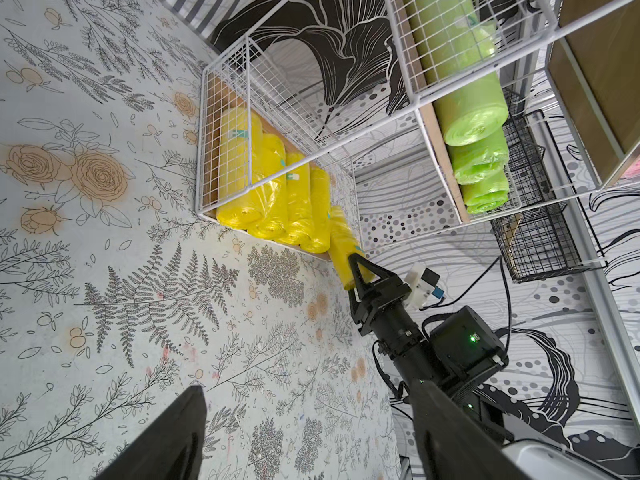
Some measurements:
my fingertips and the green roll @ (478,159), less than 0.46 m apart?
Yes

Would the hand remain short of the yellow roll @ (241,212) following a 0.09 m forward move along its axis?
Yes

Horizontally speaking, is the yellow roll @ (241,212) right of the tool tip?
No

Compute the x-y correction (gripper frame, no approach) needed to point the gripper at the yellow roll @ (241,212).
Left by 0.072 m / down by 0.021 m

